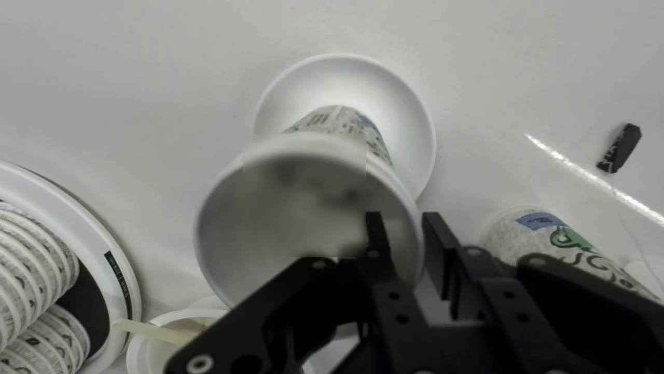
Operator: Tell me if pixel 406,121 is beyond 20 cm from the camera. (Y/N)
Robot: Y
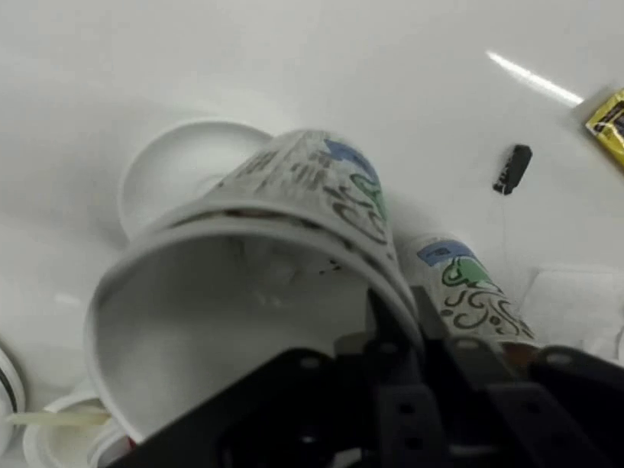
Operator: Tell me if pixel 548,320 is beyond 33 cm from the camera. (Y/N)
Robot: Y
